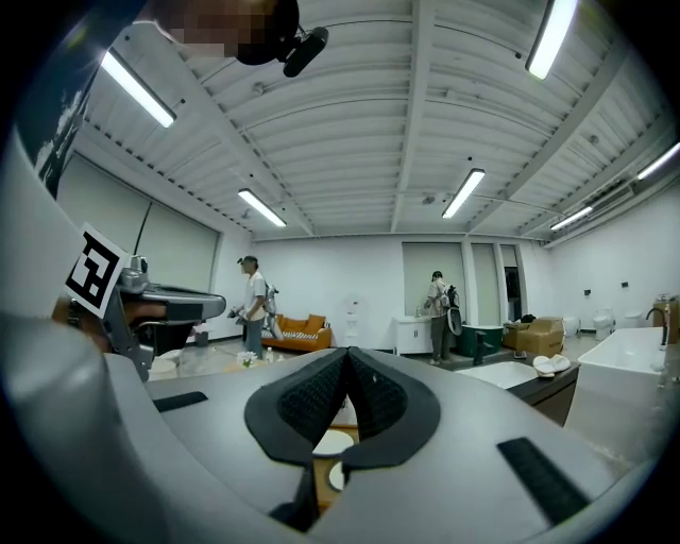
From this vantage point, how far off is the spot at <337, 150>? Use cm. 163.6 centimetres.
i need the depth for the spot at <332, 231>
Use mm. 3601 millimetres.
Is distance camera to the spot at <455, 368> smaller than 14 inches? No.
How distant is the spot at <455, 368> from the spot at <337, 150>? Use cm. 226.4 centimetres.
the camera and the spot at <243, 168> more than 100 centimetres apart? Yes.
